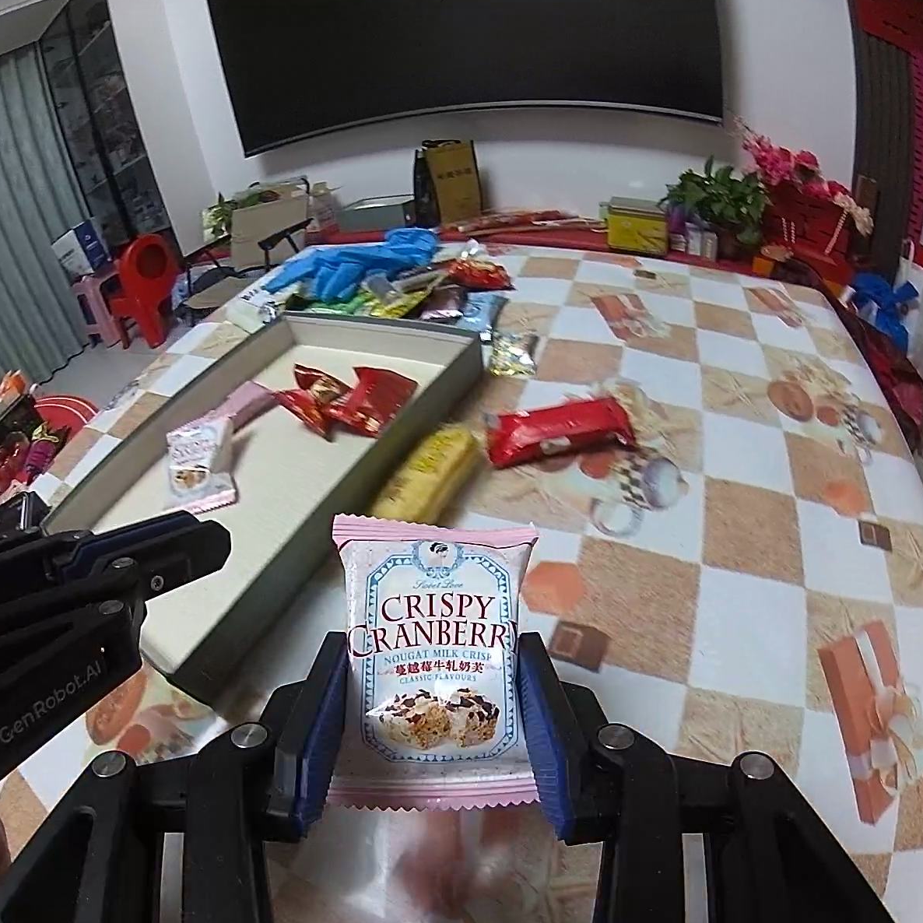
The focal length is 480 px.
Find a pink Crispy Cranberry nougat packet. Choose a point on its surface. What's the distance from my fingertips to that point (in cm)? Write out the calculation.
Where the fingertips would meet: at (437, 655), depth ≈ 12.9 cm
Pink Crispy Cranberry nougat packet: at (434, 725), depth ≈ 10.2 cm
Forward = object depth - fingertip depth = 10.2 - 12.9 = -2.7 cm
Right of the fingertips ≈ -0.1 cm
Down from the fingertips ≈ 0.9 cm
Total distance = √(forward² + right² + down²) = √((-2.7)² + (-0.1)² + 0.9²) = 2.8 cm
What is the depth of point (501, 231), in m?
1.270
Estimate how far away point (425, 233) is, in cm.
53.0
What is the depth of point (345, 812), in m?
0.164
